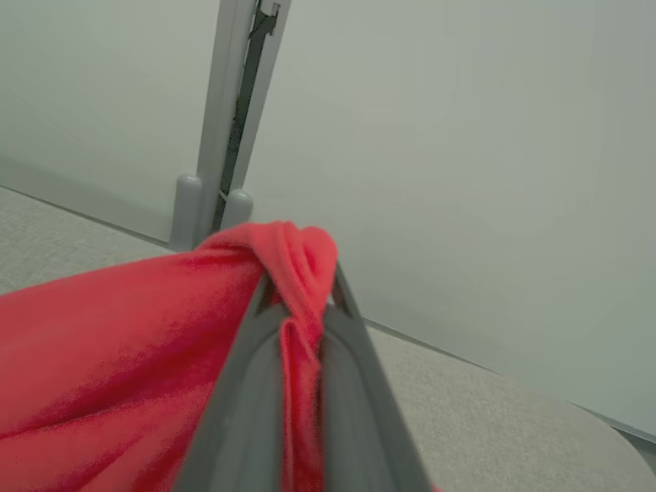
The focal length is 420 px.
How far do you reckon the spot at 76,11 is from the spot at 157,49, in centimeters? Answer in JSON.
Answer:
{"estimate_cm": 10.6}
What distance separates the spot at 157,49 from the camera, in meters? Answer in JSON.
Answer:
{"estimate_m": 0.482}
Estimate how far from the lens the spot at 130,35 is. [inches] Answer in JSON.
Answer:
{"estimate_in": 18.7}
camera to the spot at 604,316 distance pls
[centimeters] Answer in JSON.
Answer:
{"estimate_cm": 63.1}
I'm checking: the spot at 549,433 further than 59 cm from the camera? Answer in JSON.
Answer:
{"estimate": false}
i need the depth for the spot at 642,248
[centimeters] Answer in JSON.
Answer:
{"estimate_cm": 55.1}
